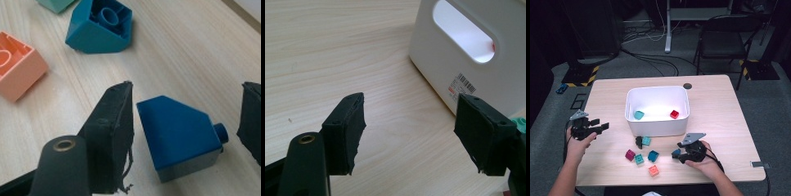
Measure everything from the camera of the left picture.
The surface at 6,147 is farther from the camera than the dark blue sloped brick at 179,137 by 4.9 centimetres.
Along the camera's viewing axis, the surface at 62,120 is 15.4 centimetres out.
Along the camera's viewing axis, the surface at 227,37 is 16.1 centimetres out.
